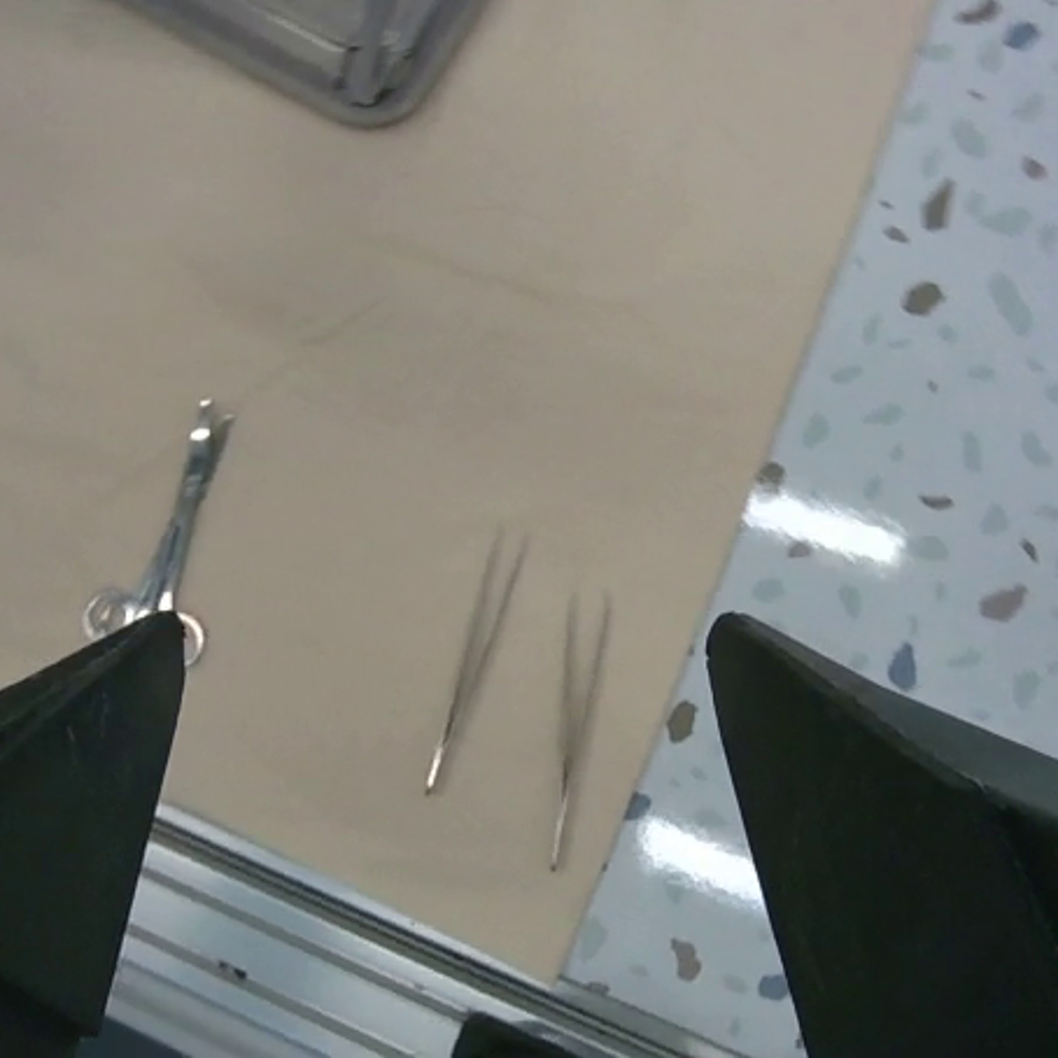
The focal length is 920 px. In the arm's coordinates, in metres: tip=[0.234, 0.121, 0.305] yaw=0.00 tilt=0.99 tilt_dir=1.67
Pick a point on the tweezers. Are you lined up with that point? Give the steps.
Tweezers: pixel (467, 662)
Where the gripper would land if it went straight down: (543, 613)
Gap right in the picture ~ -0.037 m
Gap up in the picture ~ -0.023 m
Picture right, in the arm's axes = (cos(yaw), sin(yaw)) = (cos(0.00), sin(0.00)) = (1.000, 0.000)
Picture up, in the arm's axes = (-sin(yaw), cos(yaw)) = (0.000, 1.000)
Move = gap right * picture right + gap up * picture up = -0.037 * (1.000, 0.000) + (-0.023) * (0.000, 1.000) = (-0.037, -0.023) m
Goal = tip + move = (0.234, 0.121) + (-0.037, -0.023) = (0.197, 0.098) m
Length of the move = sqrt((-0.037)**2 + (-0.023)**2) = 0.044 m
Lined up (within 0.02 m)? 0.044 >= 0.02, so no
